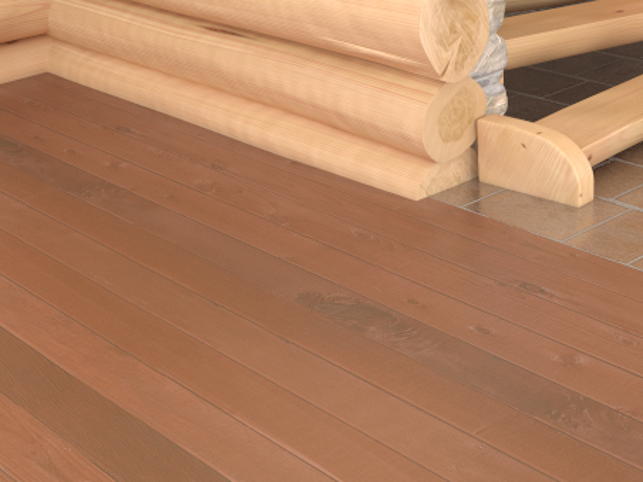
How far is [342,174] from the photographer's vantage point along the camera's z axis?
5359 millimetres

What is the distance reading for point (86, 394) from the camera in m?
3.84

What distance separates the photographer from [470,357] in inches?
151

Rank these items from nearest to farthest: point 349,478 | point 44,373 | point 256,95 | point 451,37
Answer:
point 349,478 < point 44,373 < point 451,37 < point 256,95

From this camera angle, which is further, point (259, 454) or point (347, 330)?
point (347, 330)

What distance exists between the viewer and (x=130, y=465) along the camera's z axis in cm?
346

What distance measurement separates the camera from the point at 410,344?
155 inches

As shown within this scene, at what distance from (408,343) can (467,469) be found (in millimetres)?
728

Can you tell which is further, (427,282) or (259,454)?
(427,282)

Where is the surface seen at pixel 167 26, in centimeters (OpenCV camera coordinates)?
(-76, -106, 632)

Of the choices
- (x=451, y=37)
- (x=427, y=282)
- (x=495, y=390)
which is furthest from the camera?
(x=451, y=37)

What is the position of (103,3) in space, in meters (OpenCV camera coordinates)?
(-1.16, -1.26, 6.81)

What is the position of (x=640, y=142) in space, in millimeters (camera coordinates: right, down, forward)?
(1400, -431, 5455)

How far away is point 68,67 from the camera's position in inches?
278

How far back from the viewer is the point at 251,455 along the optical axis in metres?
3.45

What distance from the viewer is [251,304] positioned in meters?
4.30

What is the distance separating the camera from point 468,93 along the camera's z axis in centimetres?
502

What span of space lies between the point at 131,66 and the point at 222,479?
12.3ft

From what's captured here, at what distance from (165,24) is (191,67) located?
326mm

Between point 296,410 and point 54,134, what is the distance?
9.82 ft

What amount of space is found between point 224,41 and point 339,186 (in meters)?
1.13

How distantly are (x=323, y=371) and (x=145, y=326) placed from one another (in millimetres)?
711
